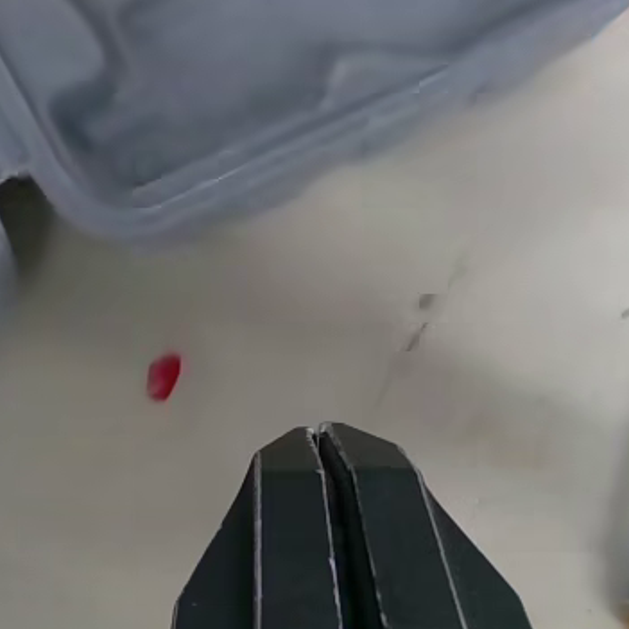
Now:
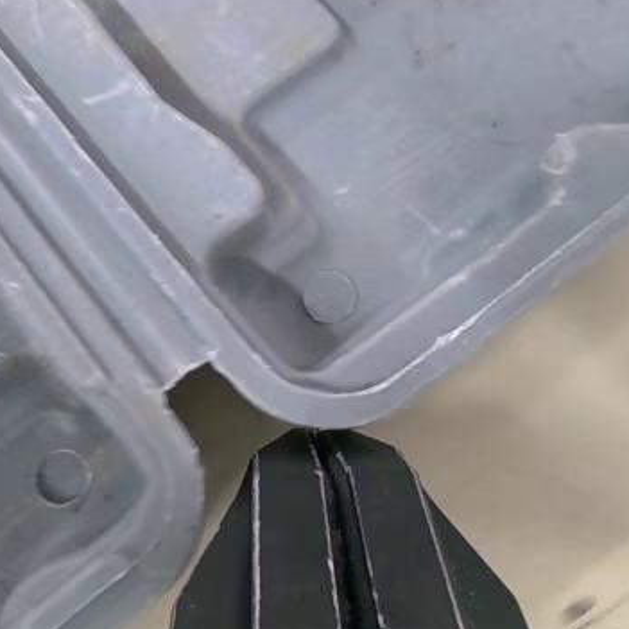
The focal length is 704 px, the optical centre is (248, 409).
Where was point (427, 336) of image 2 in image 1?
moved
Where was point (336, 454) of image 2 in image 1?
on the gripper
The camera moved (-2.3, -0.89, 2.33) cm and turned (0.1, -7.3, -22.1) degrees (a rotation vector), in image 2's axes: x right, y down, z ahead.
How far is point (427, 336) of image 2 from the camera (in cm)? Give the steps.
Same point in image 1: it moved, so can't triangulate
Depth ≈ 8.8 cm
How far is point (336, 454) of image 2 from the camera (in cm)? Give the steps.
Same point in image 1: it moves with the camera, so can't triangulate
Depth ≈ 8.5 cm
